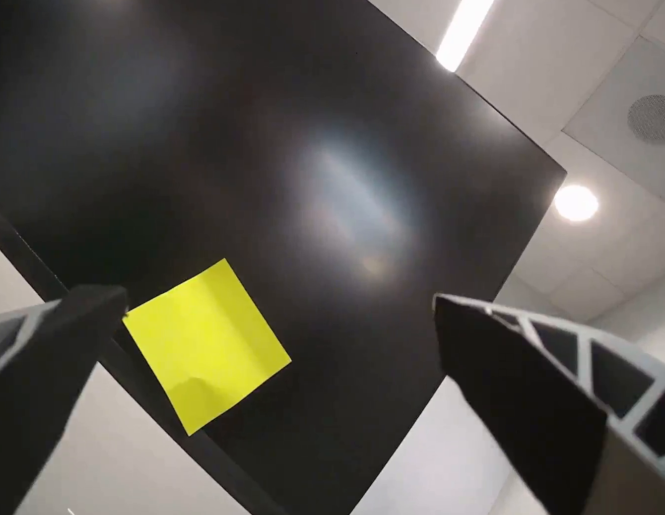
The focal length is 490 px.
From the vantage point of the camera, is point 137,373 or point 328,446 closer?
point 137,373

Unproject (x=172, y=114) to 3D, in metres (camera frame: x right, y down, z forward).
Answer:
(-0.112, -0.099, 0.322)

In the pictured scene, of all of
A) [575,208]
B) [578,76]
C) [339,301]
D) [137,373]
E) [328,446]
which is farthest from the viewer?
[575,208]

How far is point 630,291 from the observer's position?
8.726 feet

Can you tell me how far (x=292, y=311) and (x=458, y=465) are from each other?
8.338ft

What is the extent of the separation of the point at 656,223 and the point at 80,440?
290.5cm

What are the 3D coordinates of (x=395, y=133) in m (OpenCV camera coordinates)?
(0.052, -0.096, 0.376)

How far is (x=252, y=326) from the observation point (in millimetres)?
304

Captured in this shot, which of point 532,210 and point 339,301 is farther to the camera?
point 532,210

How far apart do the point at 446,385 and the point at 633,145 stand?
152.3 cm

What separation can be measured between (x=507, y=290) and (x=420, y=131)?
292.5 cm

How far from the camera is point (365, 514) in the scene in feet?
7.78

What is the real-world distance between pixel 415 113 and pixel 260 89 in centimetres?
13.0

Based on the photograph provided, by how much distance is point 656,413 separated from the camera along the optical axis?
73 mm

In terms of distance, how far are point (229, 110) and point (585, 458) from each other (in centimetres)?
31.7

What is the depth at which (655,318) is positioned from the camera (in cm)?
229.3

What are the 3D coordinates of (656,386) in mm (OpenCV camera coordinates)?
(48, 20, 72)

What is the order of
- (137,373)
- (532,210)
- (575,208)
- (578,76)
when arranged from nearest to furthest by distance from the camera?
(137,373) → (532,210) → (578,76) → (575,208)

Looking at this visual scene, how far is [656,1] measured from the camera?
1629 millimetres

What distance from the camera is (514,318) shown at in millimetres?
93

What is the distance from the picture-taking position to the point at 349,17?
1.299 ft

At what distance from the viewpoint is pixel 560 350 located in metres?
0.09

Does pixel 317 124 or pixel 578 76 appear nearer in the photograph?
pixel 317 124
